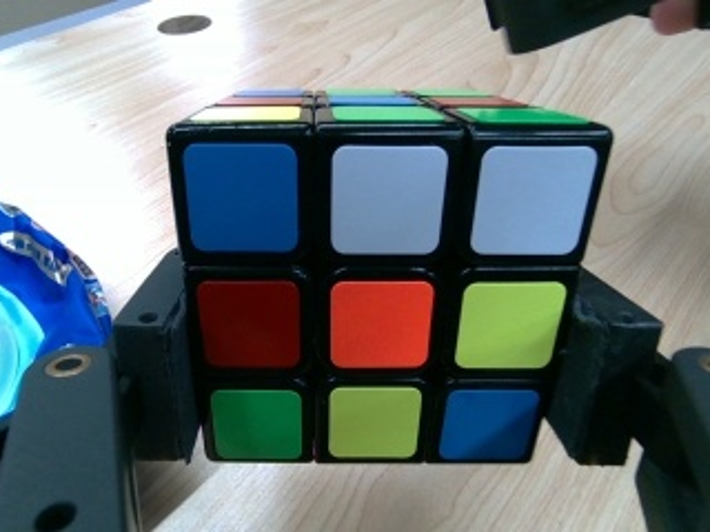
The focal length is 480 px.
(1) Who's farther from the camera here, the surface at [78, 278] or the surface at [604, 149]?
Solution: surface at [78, 278]
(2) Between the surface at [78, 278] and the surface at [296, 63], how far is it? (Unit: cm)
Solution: 26.1
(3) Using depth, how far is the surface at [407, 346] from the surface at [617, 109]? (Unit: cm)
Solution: 31.0
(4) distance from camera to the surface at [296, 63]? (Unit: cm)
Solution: 36.6
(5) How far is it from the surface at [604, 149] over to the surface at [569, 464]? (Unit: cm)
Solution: 12.6
